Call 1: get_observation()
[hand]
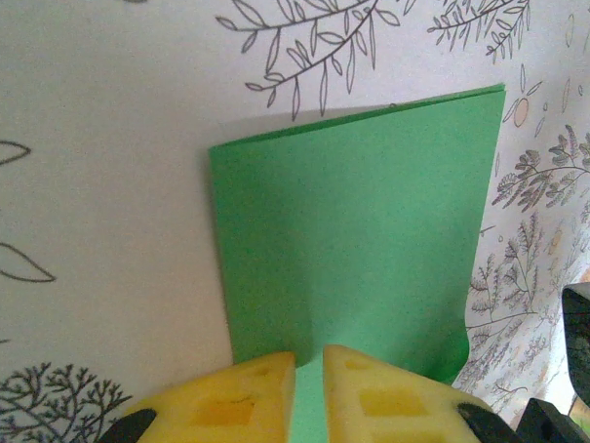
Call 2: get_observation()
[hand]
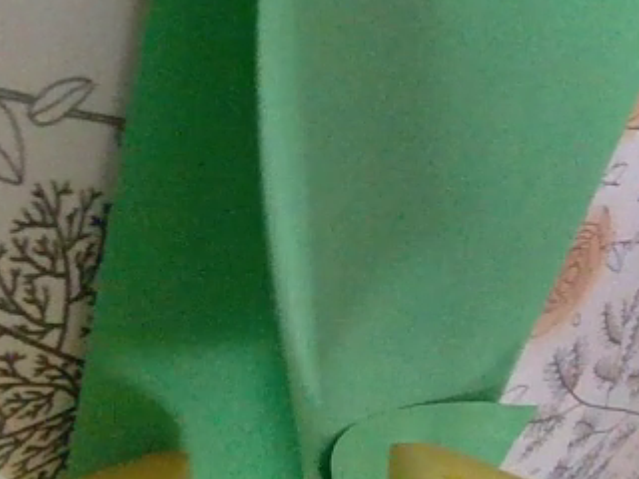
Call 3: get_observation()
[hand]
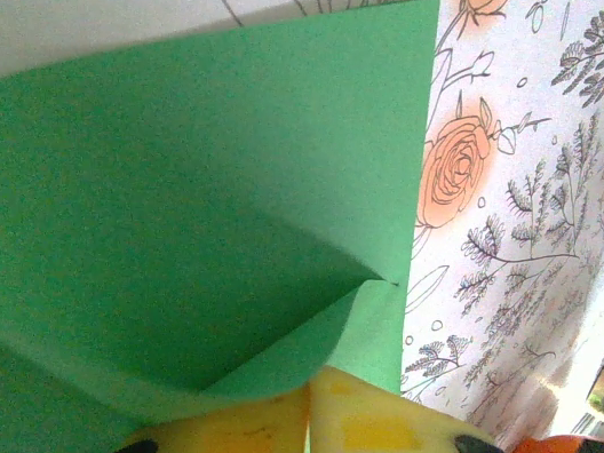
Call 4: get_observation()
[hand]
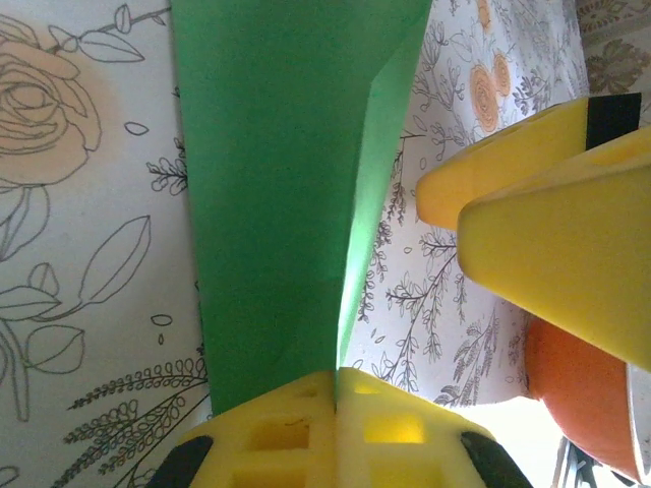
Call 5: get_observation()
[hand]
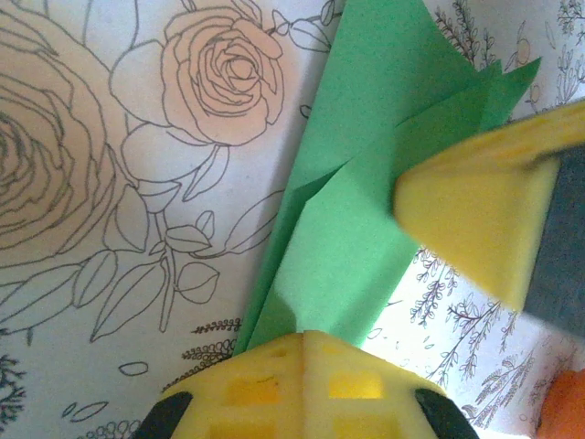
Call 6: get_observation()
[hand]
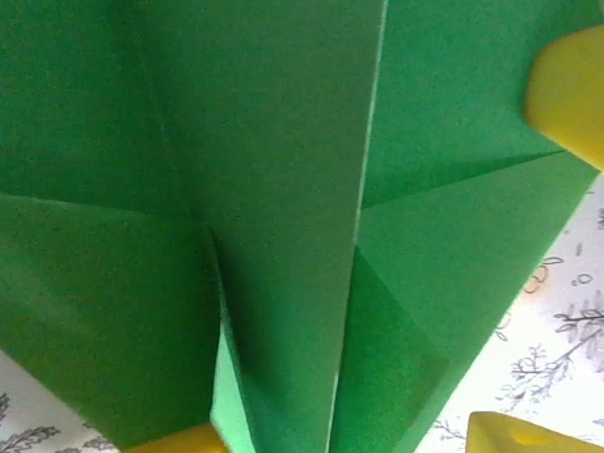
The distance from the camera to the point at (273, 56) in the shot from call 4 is 103 mm.
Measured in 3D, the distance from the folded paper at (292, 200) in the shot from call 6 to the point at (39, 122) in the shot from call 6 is 44 mm.
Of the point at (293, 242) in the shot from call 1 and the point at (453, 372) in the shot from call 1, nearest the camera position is the point at (293, 242) in the shot from call 1.
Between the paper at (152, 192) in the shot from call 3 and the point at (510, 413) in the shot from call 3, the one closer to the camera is the paper at (152, 192) in the shot from call 3.
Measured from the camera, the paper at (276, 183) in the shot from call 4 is 102 mm away.
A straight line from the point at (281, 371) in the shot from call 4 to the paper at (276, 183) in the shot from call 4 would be 48 mm long.
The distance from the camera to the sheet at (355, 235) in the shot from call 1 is 91 mm.
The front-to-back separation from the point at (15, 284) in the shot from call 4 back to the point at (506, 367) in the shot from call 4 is 158 mm.
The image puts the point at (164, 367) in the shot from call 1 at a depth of 71 mm.
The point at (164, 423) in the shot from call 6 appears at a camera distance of 91 mm.
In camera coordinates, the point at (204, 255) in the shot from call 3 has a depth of 63 mm.
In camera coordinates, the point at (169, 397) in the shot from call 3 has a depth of 70 mm.
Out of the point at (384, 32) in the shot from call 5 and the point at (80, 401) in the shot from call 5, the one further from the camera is the point at (384, 32) in the shot from call 5.
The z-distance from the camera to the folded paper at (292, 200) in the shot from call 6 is 74 mm.
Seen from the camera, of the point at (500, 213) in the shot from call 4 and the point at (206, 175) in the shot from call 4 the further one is the point at (206, 175) in the shot from call 4.
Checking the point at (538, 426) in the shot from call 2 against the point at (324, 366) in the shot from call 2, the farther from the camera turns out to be the point at (538, 426) in the shot from call 2.
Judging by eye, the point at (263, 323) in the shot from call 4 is 98 mm from the camera.
